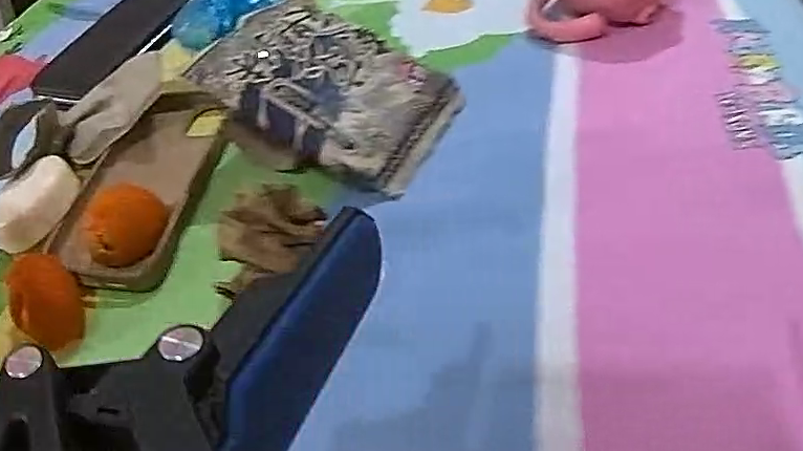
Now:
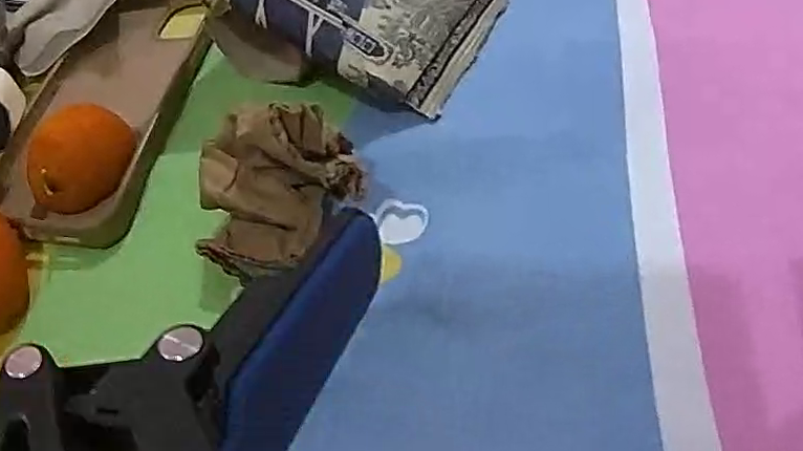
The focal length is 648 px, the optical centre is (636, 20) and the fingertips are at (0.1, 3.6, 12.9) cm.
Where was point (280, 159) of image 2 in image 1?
[276, 225]
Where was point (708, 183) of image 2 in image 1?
[603, 242]
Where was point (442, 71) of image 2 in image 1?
[403, 160]
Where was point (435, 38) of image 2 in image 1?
[397, 134]
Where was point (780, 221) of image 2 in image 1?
[658, 271]
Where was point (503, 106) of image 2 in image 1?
[451, 186]
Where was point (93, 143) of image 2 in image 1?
[135, 214]
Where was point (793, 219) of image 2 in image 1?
[669, 269]
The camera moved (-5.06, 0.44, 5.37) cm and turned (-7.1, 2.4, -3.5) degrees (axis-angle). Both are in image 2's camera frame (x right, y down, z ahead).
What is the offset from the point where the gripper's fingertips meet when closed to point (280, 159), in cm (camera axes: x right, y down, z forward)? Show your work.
Match in image 1: (276, 225)
Lens distortion: too large to triangulate
Depth ≈ 13.9 cm
Right of the camera ≈ -8.7 cm
Down from the camera ≈ 3.4 cm
Offset = (right, down, depth) - fingertips = (-8.7, 3.4, 13.9) - (0.1, 3.6, 12.9) = (-8.8, -0.2, 1.0) cm
Is that point where the fingertips would close? no
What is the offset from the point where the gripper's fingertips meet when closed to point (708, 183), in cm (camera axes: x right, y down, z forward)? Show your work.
Match in image 1: (603, 242)
Lens distortion: small
Without the rotation = (603, 242) rotated by (7.1, -2.4, 3.5) degrees = (567, 153)
Shift in x = 567 - 708 = -141 px
Pixels from centre = 567 - 636 = -69 px
Depth = (focal length × move right - pixels from centre × move ahead) / shift = (648 × (-5.06) - (-69) × 5.37) / (-141) = (-3278.88 - (-370.53)) / (-141) = -2908.35 / (-141) = 20.6 cm
Right of the camera = (x - centre x) × depth / focal length = (708 - 636) × 20.6 / 648 = 2.3 cm
Down from the camera = (y - centre y) × depth / focal length = (183 - 20) × 20.6 / 648 = 5.2 cm
Offset = (right, down, depth) - fingertips = (2.3, 5.2, 20.6) - (0.1, 3.6, 12.9) = (2.2, 1.6, 7.7) cm
Is that point where the fingertips would close? no
